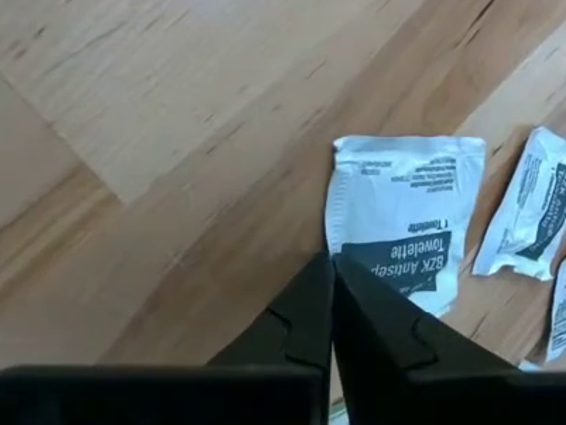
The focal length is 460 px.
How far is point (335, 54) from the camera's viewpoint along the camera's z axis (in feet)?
0.29

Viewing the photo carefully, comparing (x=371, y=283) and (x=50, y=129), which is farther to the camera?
(x=371, y=283)

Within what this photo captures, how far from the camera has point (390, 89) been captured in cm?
10.1

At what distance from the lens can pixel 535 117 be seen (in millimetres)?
139

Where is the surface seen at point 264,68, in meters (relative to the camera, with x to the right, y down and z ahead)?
(-0.003, -0.026, 0.082)

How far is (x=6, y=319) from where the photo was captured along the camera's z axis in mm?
72

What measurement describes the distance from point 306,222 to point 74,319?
0.160 feet

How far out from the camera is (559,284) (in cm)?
18.8

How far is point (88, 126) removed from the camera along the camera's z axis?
0.226 ft

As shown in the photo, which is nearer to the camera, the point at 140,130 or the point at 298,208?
the point at 140,130

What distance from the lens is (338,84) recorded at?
0.303ft

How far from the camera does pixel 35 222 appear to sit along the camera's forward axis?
69 mm

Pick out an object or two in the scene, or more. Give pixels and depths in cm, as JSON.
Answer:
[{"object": "white wipe packet", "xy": [401, 220], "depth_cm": 11.5}]

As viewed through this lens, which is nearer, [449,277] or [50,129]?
[50,129]

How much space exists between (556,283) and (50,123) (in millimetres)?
195

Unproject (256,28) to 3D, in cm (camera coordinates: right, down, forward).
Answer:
(-0.5, -3.2, 7.9)

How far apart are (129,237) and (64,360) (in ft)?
0.08

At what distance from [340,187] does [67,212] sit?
56 mm
